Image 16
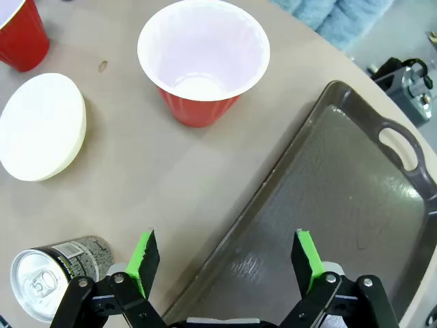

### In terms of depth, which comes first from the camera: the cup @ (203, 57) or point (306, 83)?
cup @ (203, 57)

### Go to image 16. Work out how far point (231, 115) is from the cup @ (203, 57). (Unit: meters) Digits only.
0.070

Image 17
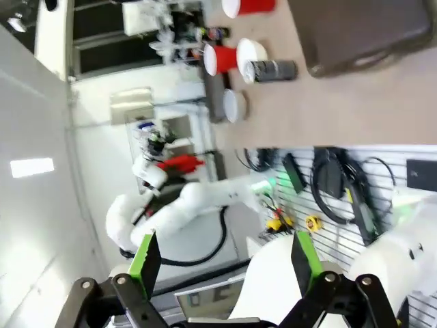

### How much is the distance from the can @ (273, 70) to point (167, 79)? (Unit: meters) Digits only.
4.438

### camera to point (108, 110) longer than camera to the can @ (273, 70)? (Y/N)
Y

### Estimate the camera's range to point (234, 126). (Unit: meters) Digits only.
0.972

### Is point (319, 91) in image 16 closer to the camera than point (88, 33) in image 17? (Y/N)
Y

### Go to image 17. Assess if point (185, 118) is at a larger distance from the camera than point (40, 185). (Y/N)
Y

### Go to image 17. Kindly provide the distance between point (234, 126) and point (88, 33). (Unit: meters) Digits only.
4.958

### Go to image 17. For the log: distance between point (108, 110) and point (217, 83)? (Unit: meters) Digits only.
3.863

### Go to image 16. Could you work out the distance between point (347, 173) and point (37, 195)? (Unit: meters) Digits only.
0.362

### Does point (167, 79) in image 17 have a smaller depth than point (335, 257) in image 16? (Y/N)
N

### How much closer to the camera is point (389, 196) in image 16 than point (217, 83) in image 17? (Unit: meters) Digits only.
0.761

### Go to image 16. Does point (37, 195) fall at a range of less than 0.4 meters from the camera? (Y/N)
Y

